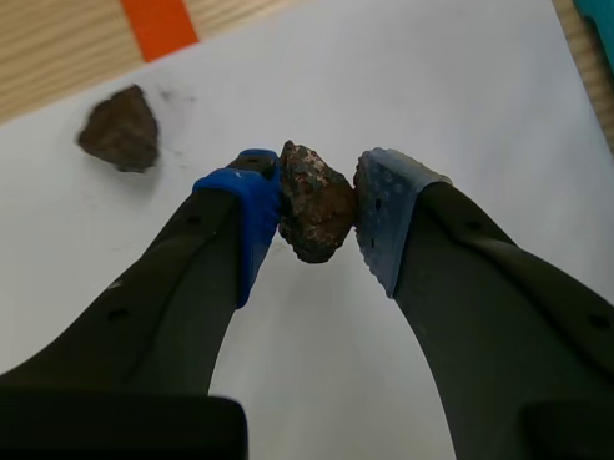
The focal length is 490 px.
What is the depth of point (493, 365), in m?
0.086
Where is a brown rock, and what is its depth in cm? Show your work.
Position in the image: (312, 193)
Endpoints: (318, 153), (318, 262)
Size in pixels = 262 - 153 = 109 px
Physical size ≈ 3.2 cm
Distance = focal length * physical size / size in pixels = 490 * 3.2 / 109 = 14.4 cm
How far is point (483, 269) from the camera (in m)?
0.088
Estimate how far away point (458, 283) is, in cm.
9.6
